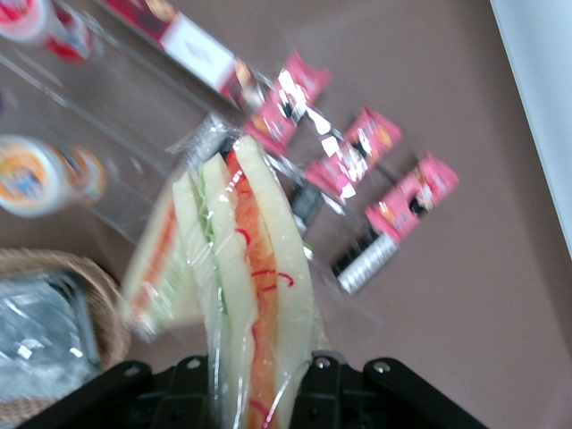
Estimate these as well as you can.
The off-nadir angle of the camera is 7 deg.
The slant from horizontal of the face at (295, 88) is 3 deg.
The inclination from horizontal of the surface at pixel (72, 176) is 84 deg.
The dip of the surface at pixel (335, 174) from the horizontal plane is 2 deg.
